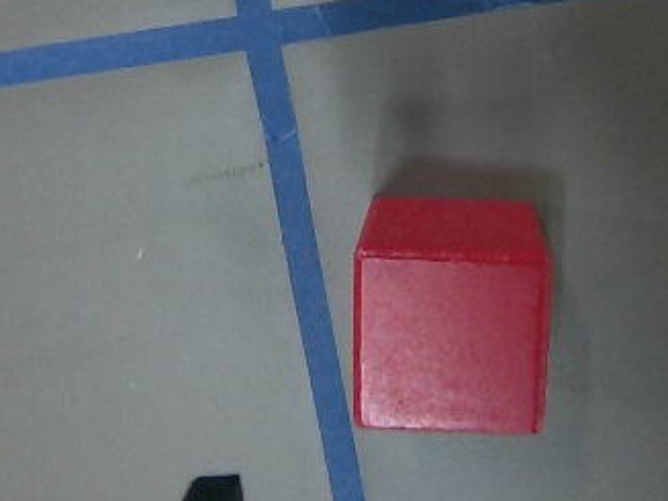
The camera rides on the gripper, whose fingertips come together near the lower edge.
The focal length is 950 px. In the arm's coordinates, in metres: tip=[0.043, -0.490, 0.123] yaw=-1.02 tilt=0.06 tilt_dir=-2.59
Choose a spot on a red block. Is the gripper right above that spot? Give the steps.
Red block: at (454, 270)
Where the gripper would land: (504, 326)
Error right in the image ≈ -0.012 m
Error up in the image ≈ 0.015 m
Image right, in the arm's axes = (cos(yaw), sin(yaw)) = (cos(-1.02), sin(-1.02)) = (0.523, -0.852)
Image up, in the arm's axes = (-sin(yaw), cos(yaw)) = (0.852, 0.523)
Move = error right × image right + error up × image up = -0.012 × (0.523, -0.852) + 0.015 × (0.852, 0.523) = (0.007, 0.018) m
Goal = tip + move = (0.043, -0.490) + (0.007, 0.018) = (0.050, -0.472) m
Distance to move = √(0.007² + 0.018²) = 0.019 m
Lined up (within 0.02 m)? 0.019 < 0.02, so yes
